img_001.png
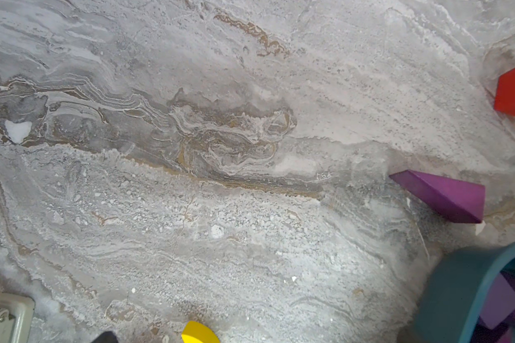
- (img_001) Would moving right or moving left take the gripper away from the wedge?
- Left
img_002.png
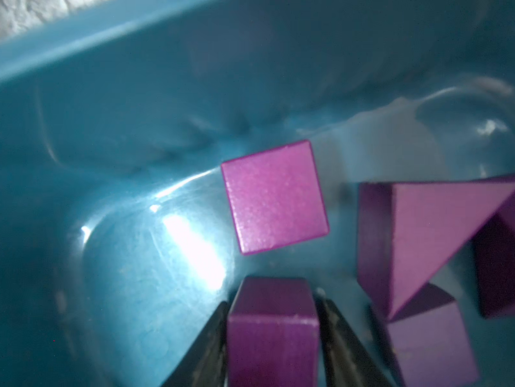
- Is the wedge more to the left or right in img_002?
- Right
